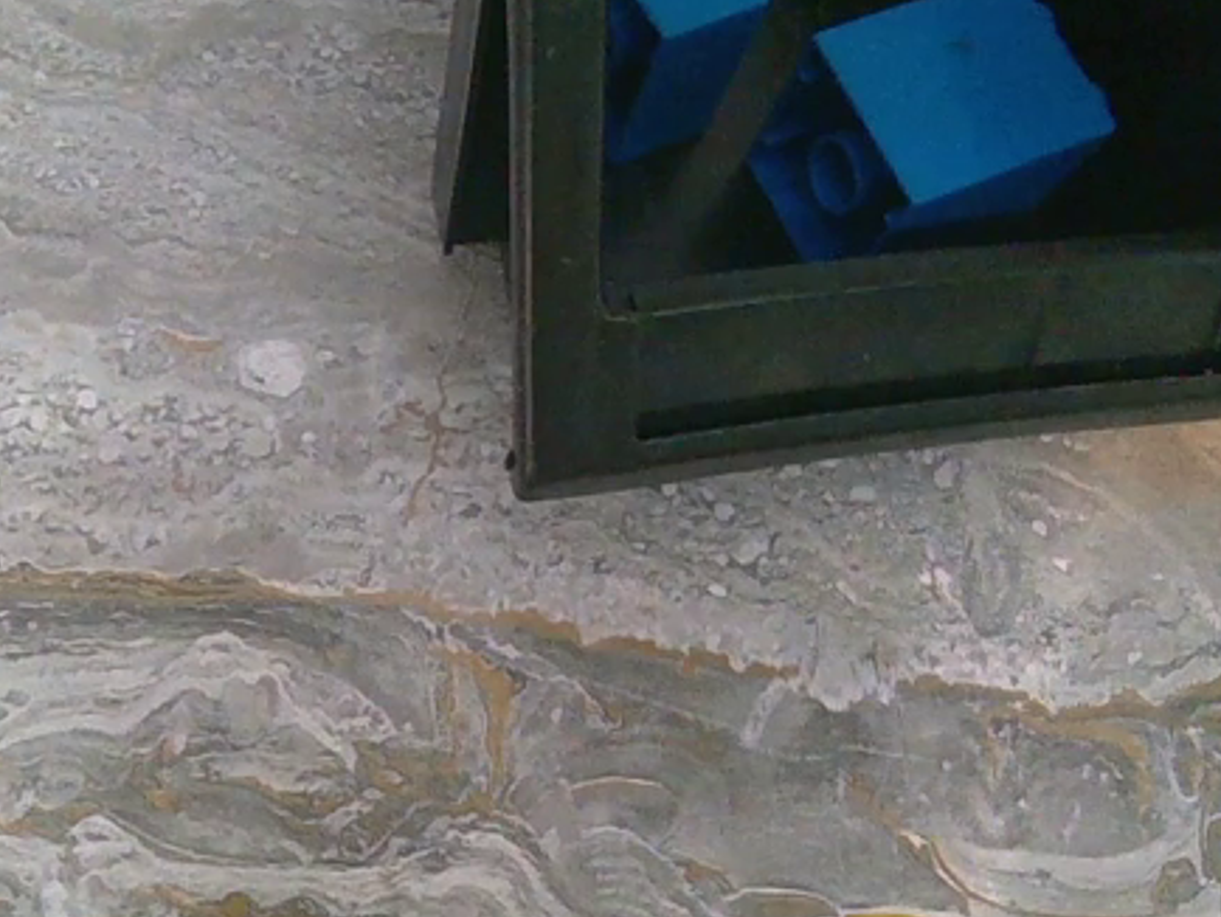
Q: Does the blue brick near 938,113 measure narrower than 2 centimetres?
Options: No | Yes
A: No
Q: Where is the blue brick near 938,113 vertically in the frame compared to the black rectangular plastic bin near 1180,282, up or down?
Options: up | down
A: up
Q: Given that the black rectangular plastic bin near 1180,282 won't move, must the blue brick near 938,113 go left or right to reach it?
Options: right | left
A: right
